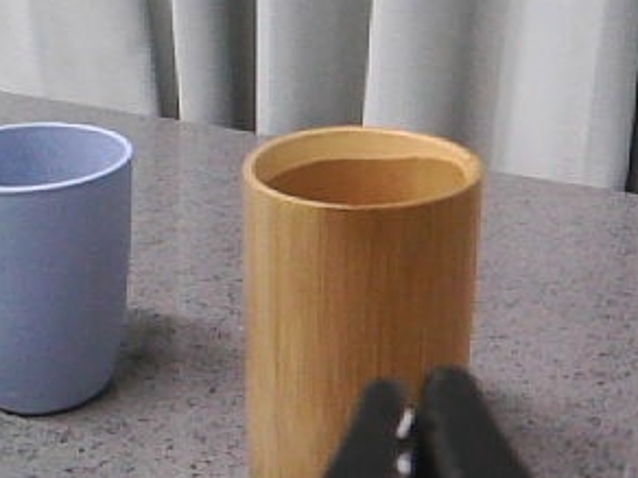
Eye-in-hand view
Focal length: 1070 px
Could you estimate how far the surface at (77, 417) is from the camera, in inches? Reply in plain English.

Somewhere near 17.9 inches.

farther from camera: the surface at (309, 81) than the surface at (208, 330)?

yes

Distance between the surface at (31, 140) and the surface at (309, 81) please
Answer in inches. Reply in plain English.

Roughly 13.6 inches.

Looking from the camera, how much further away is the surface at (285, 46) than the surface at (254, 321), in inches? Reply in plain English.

15.7 inches behind.

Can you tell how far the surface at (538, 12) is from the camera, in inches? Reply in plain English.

Maybe 27.0 inches.

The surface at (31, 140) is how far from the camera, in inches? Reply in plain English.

The camera is 18.5 inches from the surface at (31, 140).

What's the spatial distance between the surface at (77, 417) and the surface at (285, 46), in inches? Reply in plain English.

Estimated: 15.2 inches.

